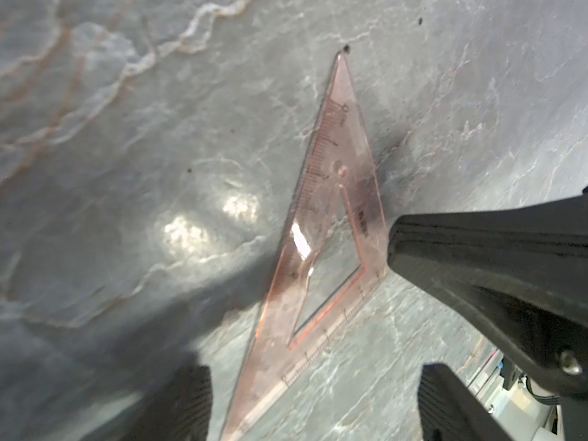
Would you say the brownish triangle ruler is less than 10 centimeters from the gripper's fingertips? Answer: yep
